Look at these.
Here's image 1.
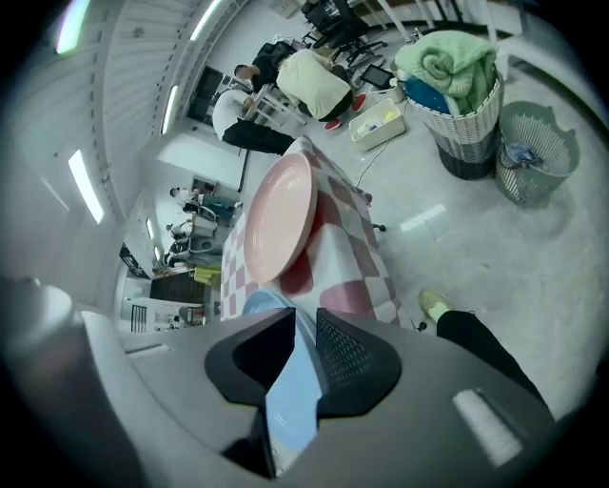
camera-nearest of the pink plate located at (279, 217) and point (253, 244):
the pink plate located at (279, 217)
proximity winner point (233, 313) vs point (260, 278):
point (260, 278)
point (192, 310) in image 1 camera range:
140.6 inches
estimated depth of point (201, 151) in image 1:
122.8 inches
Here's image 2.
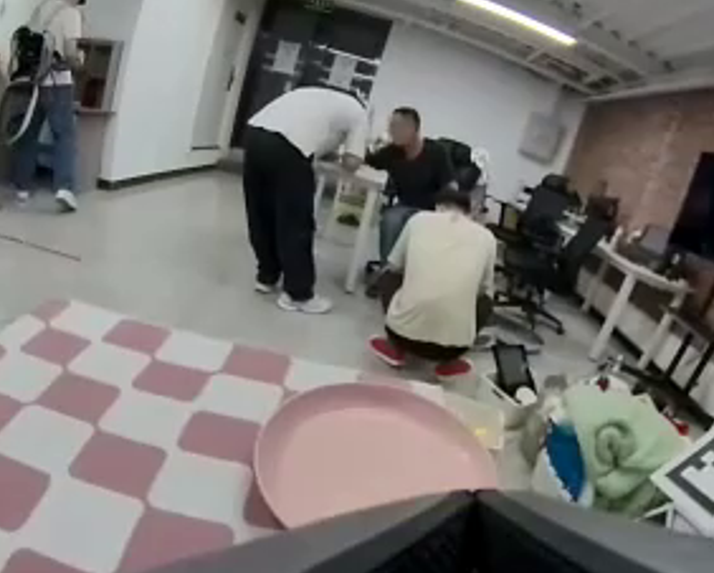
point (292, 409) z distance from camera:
17.3 inches
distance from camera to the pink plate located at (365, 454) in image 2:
16.4 inches
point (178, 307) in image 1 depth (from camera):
135.1 inches
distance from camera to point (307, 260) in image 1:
8.2 inches
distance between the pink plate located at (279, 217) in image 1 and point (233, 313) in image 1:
14.4 inches
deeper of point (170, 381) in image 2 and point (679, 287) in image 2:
point (679, 287) in image 2
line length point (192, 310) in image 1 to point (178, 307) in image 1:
20.1 inches
